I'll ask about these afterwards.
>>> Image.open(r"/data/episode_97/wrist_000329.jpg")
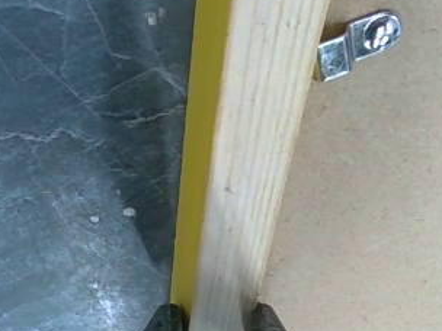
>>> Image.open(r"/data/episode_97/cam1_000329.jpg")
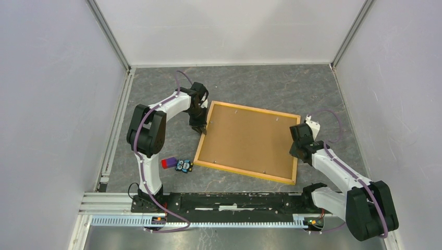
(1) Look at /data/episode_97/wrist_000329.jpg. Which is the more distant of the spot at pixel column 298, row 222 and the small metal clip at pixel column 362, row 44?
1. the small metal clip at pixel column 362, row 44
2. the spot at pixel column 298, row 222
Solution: 2
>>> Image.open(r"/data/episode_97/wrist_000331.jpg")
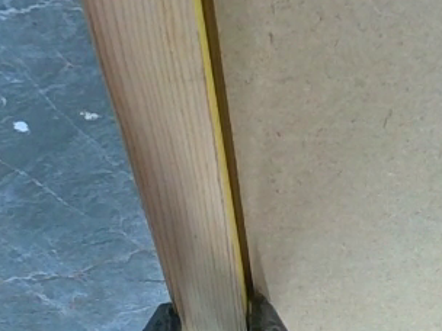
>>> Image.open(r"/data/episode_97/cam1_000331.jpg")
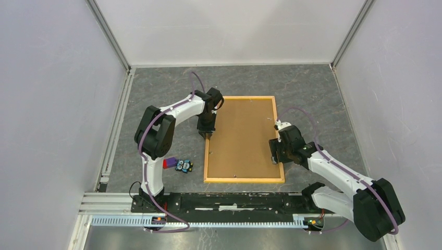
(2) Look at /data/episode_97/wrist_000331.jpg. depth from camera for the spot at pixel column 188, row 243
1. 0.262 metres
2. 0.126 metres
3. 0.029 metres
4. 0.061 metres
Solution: 2
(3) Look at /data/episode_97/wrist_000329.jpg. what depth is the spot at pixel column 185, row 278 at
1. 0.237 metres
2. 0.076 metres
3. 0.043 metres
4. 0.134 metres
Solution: 4
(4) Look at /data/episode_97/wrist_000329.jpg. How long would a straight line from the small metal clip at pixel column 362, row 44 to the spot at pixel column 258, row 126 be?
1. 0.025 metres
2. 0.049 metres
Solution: 1
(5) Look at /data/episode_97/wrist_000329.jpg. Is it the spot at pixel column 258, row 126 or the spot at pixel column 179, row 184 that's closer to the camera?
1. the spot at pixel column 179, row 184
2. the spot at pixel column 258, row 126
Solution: 2
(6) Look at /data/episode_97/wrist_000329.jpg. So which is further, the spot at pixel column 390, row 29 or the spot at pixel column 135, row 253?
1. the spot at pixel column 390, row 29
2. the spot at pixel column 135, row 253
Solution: 2
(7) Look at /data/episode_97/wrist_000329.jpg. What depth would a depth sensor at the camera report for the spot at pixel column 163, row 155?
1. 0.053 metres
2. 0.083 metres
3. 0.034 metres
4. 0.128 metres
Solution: 4
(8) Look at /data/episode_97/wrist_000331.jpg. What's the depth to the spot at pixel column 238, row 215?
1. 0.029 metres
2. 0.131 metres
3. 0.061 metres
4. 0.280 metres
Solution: 2
